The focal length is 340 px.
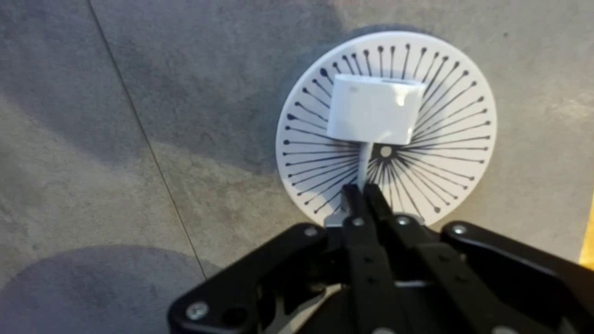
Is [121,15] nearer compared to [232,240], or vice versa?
[121,15]

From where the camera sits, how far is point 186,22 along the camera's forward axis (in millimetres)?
141

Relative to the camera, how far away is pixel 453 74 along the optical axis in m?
0.143

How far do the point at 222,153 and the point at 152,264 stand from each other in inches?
3.33

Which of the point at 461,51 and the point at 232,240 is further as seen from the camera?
the point at 232,240

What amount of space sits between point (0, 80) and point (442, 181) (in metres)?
0.207

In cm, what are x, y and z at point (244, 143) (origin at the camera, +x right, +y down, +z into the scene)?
(-2.6, -1.2, 16.5)

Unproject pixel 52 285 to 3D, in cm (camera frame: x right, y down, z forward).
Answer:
(-14.7, 7.0, 20.4)

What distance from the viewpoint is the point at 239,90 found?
0.154 meters

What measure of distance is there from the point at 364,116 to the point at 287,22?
51mm

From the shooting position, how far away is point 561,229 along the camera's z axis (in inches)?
7.49

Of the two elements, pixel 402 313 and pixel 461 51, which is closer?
pixel 402 313

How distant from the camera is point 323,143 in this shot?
15.8 cm

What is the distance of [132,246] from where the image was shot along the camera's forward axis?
19.2 cm

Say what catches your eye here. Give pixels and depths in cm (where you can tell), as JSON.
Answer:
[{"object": "flat white block", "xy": [376, 109], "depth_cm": 14.5}, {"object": "thin white cord", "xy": [365, 160]}, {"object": "white disc", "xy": [453, 153], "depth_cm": 15.8}]

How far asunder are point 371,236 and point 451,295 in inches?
1.47

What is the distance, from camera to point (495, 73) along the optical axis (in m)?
0.152

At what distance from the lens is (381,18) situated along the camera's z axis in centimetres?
14.1
